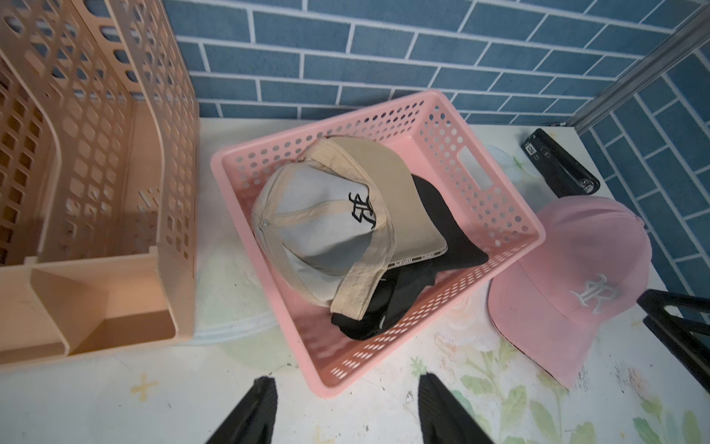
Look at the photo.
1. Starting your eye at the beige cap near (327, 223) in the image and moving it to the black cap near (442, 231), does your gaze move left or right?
right
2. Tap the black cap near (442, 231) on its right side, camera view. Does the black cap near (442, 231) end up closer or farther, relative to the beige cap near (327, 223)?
closer
